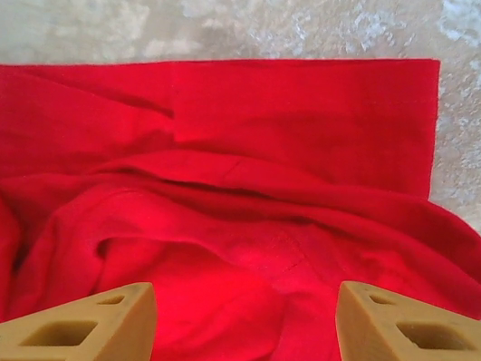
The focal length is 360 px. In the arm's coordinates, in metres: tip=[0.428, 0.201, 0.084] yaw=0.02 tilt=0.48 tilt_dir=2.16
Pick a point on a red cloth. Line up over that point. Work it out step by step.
Red cloth: at (245, 186)
Spot straight below the gripper: (269, 265)
Gap right in the image ≈ -0.013 m
Gap up in the image ≈ 0.025 m
Image right, in the arm's axes = (cos(yaw), sin(yaw)) = (cos(0.02), sin(0.02)) = (1.000, 0.020)
Image up, in the arm's axes = (-sin(yaw), cos(yaw)) = (-0.020, 1.000)
Move = gap right × image right + gap up × image up = -0.013 × (1.000, 0.020) + 0.025 × (-0.020, 1.000) = (-0.013, 0.025) m
New position = tip + move = (0.428, 0.201) + (-0.013, 0.025) = (0.415, 0.226) m
Length of the move = √((-0.013)² + 0.025²) = 0.028 m
Lined up before moving (within 0.02 m)? 0.028 ≥ 0.02, so no
